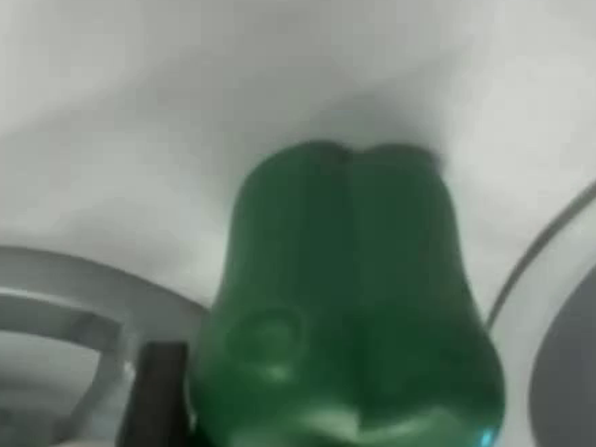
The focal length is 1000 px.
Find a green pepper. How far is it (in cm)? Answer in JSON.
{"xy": [345, 383], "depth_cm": 13.2}
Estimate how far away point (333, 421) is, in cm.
13.1
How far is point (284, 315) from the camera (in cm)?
13.8
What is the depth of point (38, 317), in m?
0.197
